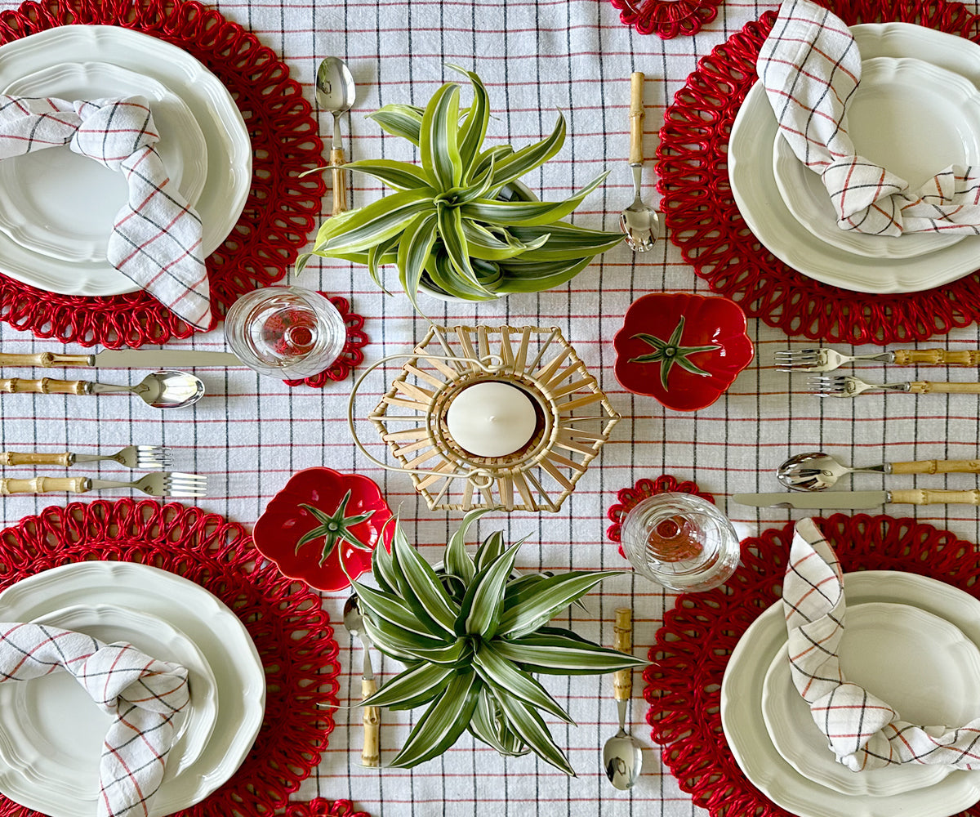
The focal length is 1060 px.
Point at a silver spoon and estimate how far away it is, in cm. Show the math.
Pixel: (622, 740)
Edges: (622, 789), (624, 607)
Size in the image = sqrt((624 - 622)**2 + (789 - 607)**2) = 182 px
Physical size ~ 16.8 cm
Distance from the camera = focal length * physical size / size in the image = 1060 * 16.8 / 182 = 97.8 cm
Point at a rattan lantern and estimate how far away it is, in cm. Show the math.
Pixel: (536, 386)
Edges: (369, 415), (618, 419)
Size in the image = sqrt((618 - 369)**2 + (419 - 415)**2) = 249 px
Physical size ~ 21.7 cm
Distance from the camera = focal length * physical size / size in the image = 1060 * 21.7 / 249 = 92.4 cm
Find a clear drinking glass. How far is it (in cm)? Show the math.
Pixel: (285, 332)
Edges: (224, 323), (346, 339)
Size in the image = sqrt((346 - 224)**2 + (339 - 323)**2) = 123 px
Physical size ~ 11.1 cm
Distance from the camera = focal length * physical size / size in the image = 1060 * 11.1 / 123 = 95.7 cm
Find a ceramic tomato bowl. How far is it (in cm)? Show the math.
Pixel: (682, 348)
Edges: (616, 355), (750, 341)
Size in the image = sqrt((750 - 616)**2 + (355 - 341)**2) = 135 px
Physical size ~ 12.2 cm
Distance from the camera = focal length * physical size / size in the image = 1060 * 12.2 / 135 = 95.8 cm
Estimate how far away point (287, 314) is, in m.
0.972
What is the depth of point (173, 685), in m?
0.948
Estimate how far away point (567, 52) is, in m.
0.985
